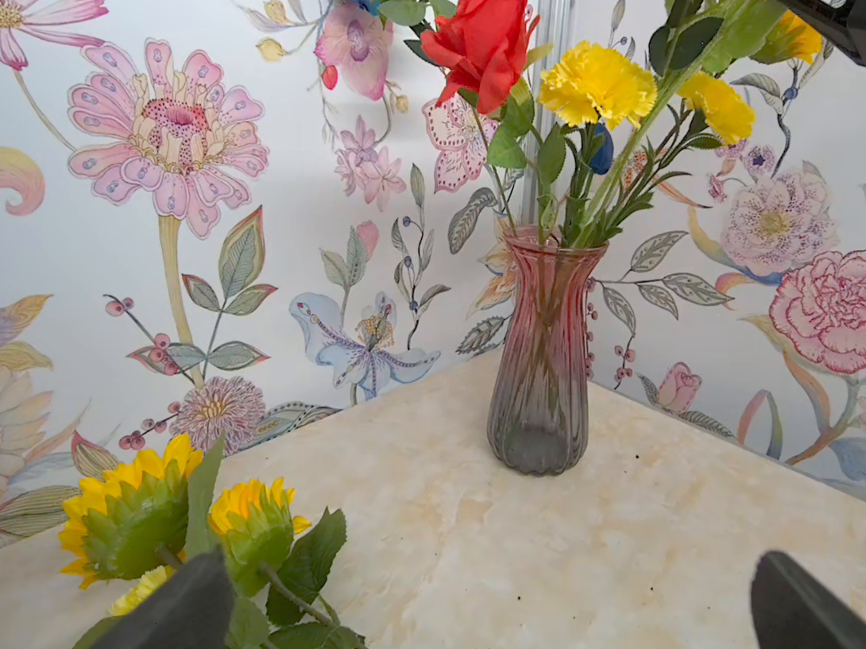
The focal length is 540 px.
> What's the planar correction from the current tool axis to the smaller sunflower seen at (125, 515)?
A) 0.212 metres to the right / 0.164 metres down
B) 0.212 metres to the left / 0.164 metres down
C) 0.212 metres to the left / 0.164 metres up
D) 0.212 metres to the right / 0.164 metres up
B
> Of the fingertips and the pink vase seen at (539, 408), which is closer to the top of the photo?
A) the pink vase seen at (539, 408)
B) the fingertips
A
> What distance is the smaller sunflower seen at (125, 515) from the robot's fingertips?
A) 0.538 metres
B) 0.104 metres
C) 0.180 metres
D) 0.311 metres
D
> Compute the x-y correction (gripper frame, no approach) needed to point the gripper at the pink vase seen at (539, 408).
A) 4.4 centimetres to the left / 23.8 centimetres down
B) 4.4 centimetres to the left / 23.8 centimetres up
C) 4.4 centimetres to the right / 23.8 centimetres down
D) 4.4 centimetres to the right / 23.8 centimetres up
C
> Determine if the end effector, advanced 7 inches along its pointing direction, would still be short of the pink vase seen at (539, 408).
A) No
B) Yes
B
